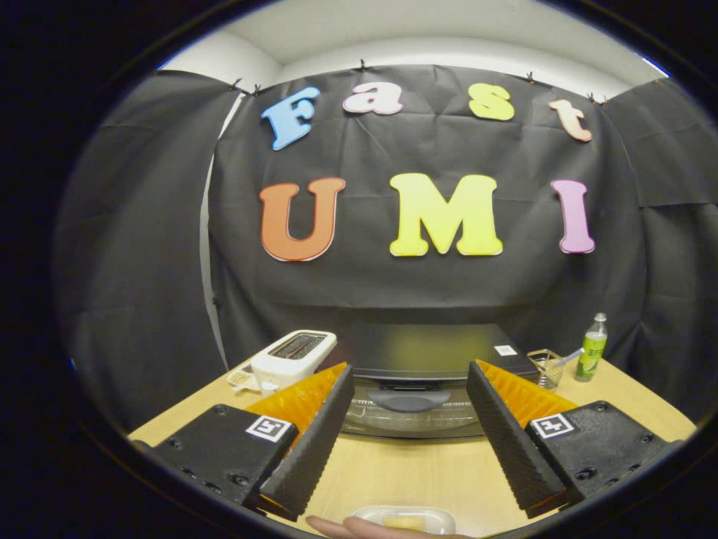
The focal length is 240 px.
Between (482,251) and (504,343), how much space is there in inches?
15.75

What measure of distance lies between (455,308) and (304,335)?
424 millimetres

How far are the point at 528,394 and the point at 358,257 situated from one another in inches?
26.56

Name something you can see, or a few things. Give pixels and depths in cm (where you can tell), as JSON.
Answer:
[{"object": "table", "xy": [412, 471]}, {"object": "grey handle", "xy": [408, 401], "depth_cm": 26.9}, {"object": "toaster oven", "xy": [416, 358], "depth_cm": 34.5}, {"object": "bottle", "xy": [591, 349], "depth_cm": 33.8}, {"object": "food container", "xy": [401, 518]}]

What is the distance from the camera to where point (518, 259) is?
0.630 m

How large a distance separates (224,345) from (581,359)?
1.207m

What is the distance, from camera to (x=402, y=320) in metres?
0.688

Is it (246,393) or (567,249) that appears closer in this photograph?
(246,393)

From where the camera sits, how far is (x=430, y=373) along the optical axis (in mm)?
293

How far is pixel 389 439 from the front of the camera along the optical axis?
33.1 cm

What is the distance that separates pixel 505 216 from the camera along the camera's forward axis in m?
0.666

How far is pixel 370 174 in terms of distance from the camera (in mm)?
775

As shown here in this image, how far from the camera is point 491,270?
2.137 feet

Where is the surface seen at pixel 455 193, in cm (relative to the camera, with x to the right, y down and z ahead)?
(30.1, -28.9, 71.8)

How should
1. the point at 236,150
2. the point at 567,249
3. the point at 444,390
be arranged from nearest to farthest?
the point at 444,390
the point at 567,249
the point at 236,150

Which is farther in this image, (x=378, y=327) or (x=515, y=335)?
(x=515, y=335)

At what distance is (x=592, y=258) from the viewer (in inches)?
22.04

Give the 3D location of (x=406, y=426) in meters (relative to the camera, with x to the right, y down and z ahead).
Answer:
(0.059, 0.281, 0.304)
